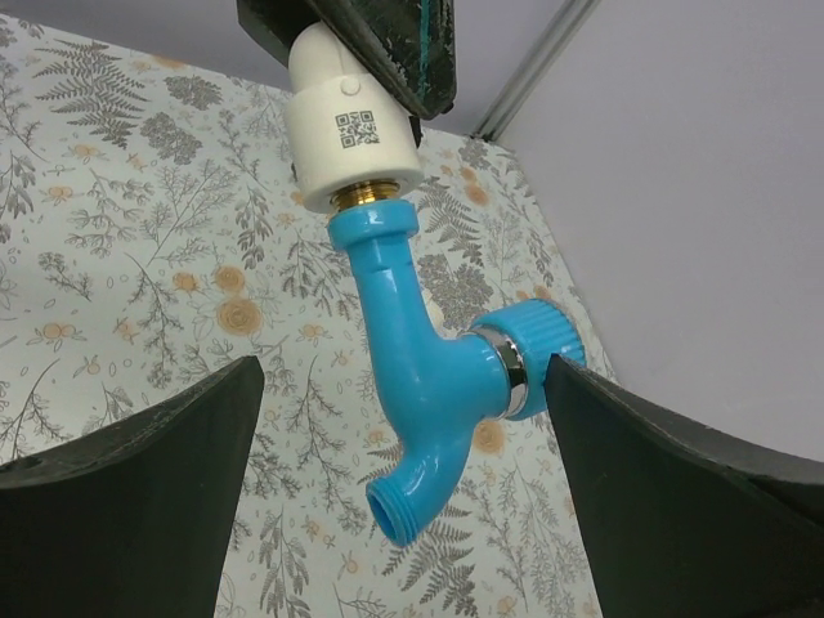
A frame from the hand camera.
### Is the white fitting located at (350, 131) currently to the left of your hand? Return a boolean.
True

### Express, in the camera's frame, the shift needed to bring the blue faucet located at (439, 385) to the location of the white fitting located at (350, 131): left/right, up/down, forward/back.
2.4 centimetres to the left, 6.8 centimetres up, 0.6 centimetres back.

